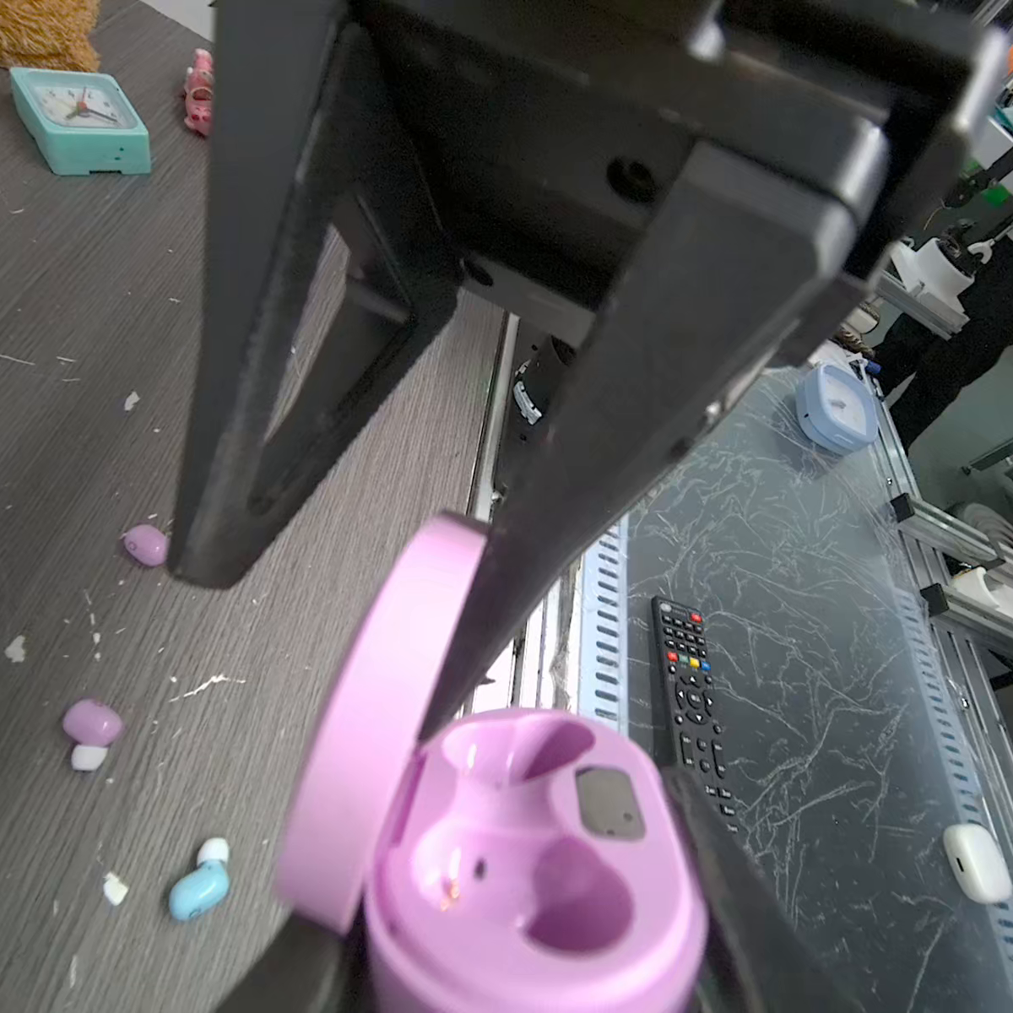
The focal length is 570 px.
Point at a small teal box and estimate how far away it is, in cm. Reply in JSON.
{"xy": [78, 114], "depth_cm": 37.4}
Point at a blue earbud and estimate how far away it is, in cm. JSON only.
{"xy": [201, 888], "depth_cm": 23.2}
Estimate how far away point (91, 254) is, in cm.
36.2
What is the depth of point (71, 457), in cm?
29.8
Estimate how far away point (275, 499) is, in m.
0.10
